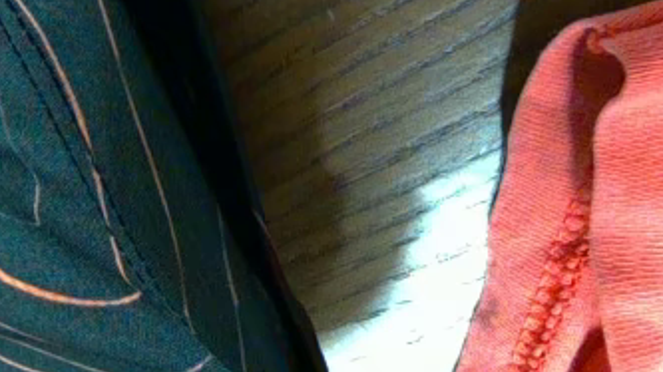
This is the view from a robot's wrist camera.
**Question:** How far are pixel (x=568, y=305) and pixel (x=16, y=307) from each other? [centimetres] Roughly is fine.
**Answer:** 10 cm

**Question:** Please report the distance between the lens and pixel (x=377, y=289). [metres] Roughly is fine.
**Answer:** 0.12 m

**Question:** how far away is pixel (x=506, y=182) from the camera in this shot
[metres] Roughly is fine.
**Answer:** 0.10 m

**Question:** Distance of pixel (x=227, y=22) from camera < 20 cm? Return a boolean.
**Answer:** true

